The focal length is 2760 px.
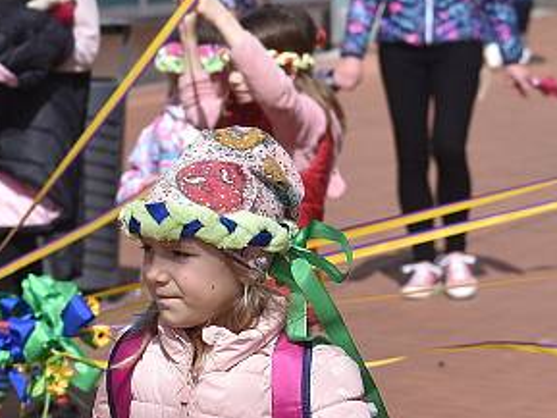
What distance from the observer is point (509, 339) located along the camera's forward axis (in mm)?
10848

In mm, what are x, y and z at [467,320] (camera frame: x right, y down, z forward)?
(767, 454, 11200)

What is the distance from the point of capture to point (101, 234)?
37.1 feet

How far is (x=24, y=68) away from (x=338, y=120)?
3.79ft

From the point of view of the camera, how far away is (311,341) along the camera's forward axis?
4.27 m

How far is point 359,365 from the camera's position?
14.2 feet

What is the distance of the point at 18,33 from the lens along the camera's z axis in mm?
8805

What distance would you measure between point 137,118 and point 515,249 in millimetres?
4712

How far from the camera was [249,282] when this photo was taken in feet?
13.9

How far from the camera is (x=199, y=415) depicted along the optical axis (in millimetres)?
4189

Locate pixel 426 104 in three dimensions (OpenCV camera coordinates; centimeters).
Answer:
(63, -44, 1174)

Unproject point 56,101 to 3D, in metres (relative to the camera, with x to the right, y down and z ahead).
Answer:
(-0.72, -0.35, 8.96)

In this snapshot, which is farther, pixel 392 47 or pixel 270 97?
pixel 392 47

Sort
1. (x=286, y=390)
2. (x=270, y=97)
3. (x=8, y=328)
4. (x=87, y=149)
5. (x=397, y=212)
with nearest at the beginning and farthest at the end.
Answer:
(x=286, y=390) < (x=8, y=328) < (x=270, y=97) < (x=87, y=149) < (x=397, y=212)

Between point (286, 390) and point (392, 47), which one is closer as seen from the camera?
point (286, 390)

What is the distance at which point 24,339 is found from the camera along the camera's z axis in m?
6.28

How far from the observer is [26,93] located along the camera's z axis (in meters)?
8.92

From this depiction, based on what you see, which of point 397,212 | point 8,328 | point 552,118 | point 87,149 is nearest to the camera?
point 8,328

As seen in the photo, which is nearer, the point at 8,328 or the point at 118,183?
the point at 8,328

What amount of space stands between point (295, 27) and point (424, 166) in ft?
11.8

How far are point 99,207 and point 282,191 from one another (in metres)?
6.82

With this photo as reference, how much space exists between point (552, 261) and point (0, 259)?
4.22 m

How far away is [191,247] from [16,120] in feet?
15.8
